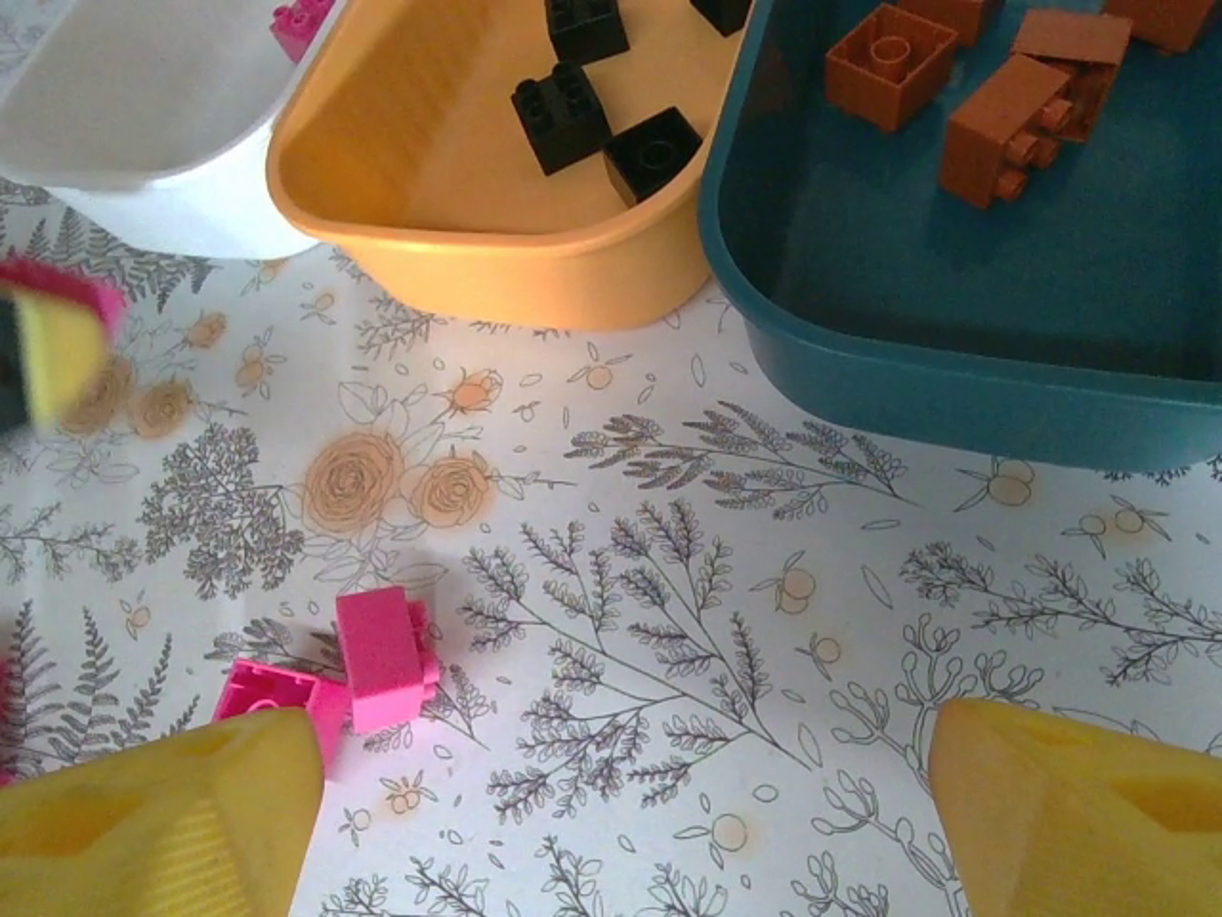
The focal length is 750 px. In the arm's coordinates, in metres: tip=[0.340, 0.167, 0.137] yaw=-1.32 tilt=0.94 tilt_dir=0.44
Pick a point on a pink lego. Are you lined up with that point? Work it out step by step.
Pink lego: at (382, 660)
Where the gripper would land, going straight down: (736, 796)
Error right in the image ≈ -0.090 m
Error up in the image ≈ 0.035 m
Image right, in the arm's axes = (cos(yaw), sin(yaw)) = (cos(-1.32), sin(-1.32)) = (0.248, -0.969)
Image up, in the arm's axes = (-sin(yaw), cos(yaw)) = (0.969, 0.248)
Move = error right × image right + error up × image up = -0.090 × (0.248, -0.969) + 0.035 × (0.969, 0.248) = (0.012, 0.096) m
Goal = tip + move = (0.340, 0.167) + (0.012, 0.096) = (0.352, 0.263) m
Length of the move = √(0.012² + 0.096²) = 0.097 m
Lined up (within 0.02 m)? 0.097 ≥ 0.02, so no
